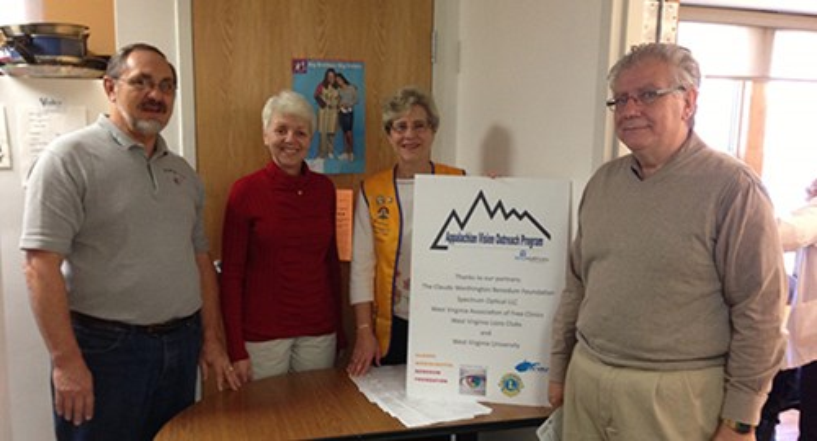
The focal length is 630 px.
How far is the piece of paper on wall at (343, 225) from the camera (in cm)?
255.2
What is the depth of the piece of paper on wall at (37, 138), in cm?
223.2
